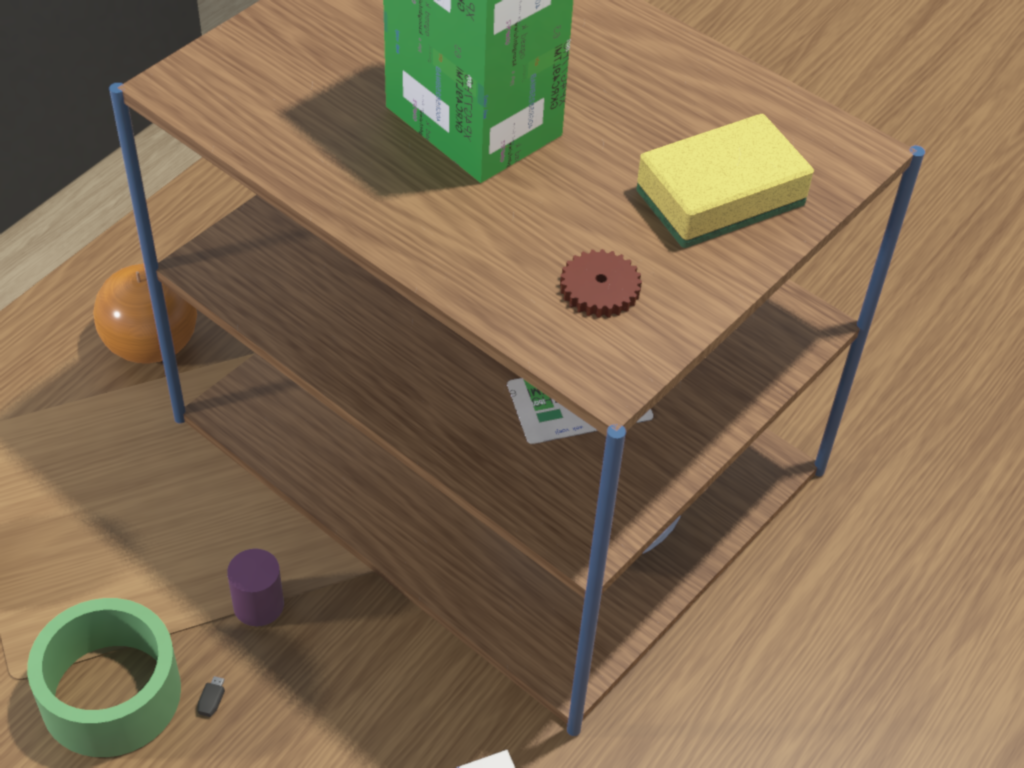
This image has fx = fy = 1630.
The camera is separated from the sponge at 723,180 by 93.9 centimeters.
Of the two, the gear at 600,283 and the plug at 211,697, the one nearest the camera is the gear.
In camera coordinates, the cylinder at 255,587 has a depth of 112.3 centimeters.
Judging by eye, pixel 273,490 is 122.8 centimeters from the camera.
Looking at pixel 951,440 and pixel 579,723, the one further back is pixel 951,440.
Seen from the camera, pixel 714,185 lies at a depth of 93.6 centimeters.
Comparing pixel 952,266 with pixel 593,394, the object at greater depth is pixel 952,266.
The gear at 600,283 and the plug at 211,697 sit about 42.1 centimeters from each other.
